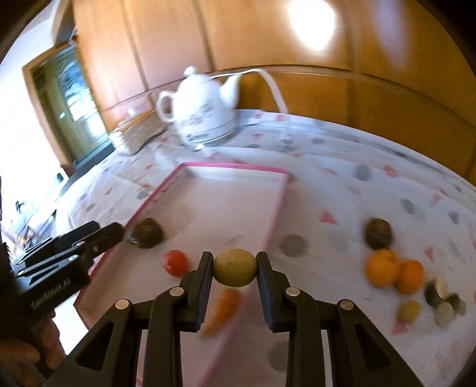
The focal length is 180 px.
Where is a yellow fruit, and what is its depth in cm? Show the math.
Position in the image: (235, 266)
Opposite edges: (234, 248), (234, 287)
Span in the image = 287 − 248 = 39 px
Actual span ≈ 2.4 cm
Distance = focal length × actual span ÷ span in the image = 180 × 2.4 ÷ 39 = 11.1 cm
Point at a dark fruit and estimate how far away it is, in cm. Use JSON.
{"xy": [379, 235], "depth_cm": 16.2}
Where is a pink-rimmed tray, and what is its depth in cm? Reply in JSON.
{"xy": [207, 207], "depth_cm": 26.1}
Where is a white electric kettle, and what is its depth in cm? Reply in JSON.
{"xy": [204, 105], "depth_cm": 34.3}
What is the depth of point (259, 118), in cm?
42.3
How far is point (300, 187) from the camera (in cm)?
25.7
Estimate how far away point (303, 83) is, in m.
0.334
